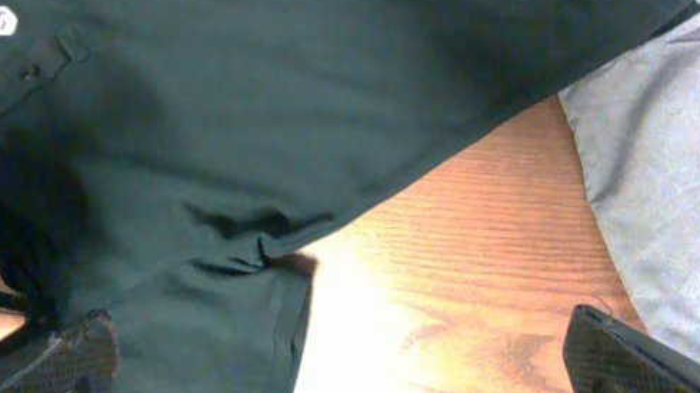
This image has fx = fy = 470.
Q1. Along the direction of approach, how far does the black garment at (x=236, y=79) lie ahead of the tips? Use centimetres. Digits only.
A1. 27.4

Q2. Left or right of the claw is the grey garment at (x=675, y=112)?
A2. right

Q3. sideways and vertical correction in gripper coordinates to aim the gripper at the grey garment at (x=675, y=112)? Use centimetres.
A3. right by 23.9, down by 2.3

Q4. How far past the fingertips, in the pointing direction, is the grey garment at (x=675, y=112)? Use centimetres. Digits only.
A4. 24.5

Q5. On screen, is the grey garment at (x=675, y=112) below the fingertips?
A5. no

